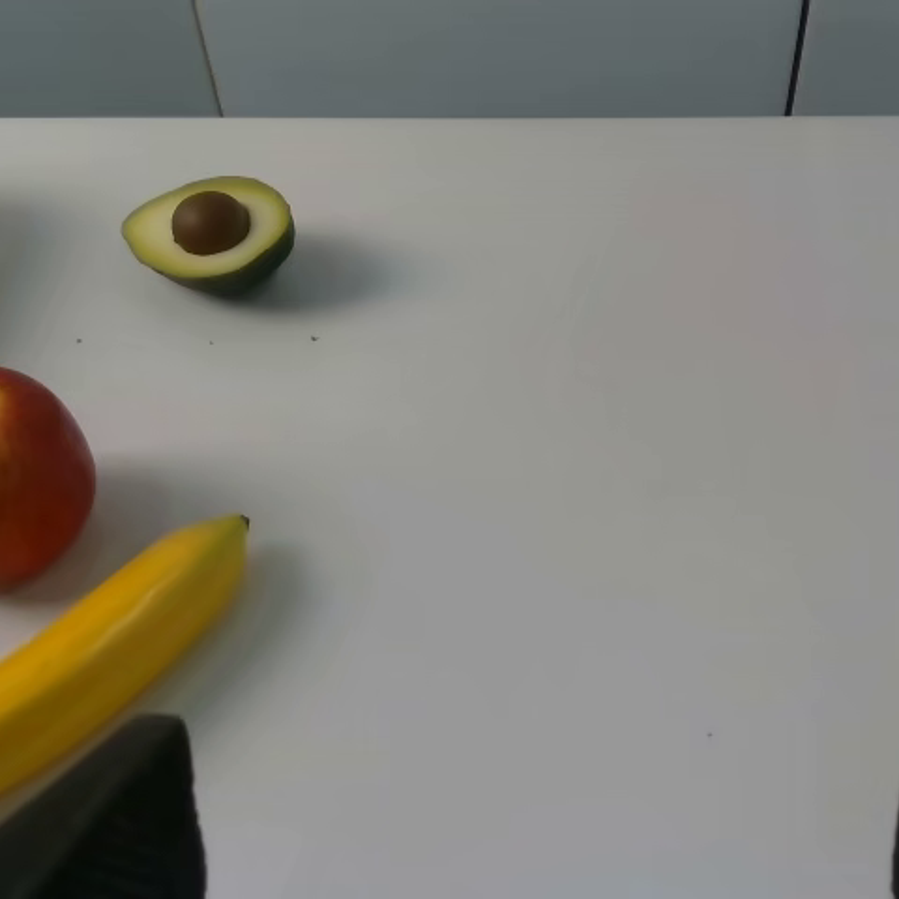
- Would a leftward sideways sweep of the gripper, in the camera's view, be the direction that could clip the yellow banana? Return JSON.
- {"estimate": "yes"}
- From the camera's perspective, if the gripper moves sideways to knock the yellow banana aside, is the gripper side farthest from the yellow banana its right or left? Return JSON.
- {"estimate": "right"}
